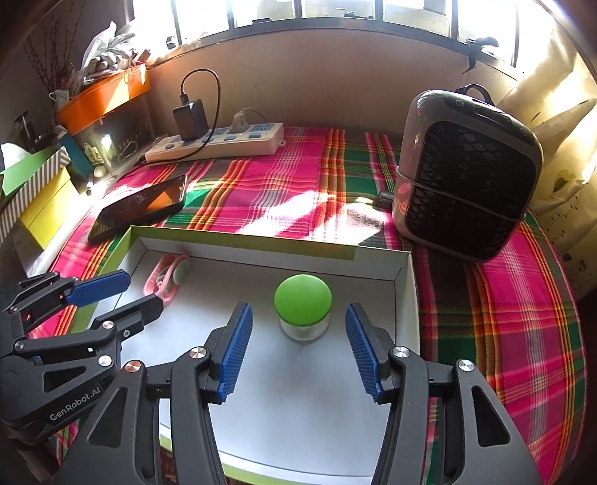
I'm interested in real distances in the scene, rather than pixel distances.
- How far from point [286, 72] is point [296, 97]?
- 5.5 cm.
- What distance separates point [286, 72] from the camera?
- 32.8 cm.
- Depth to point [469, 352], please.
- 12.0 cm.
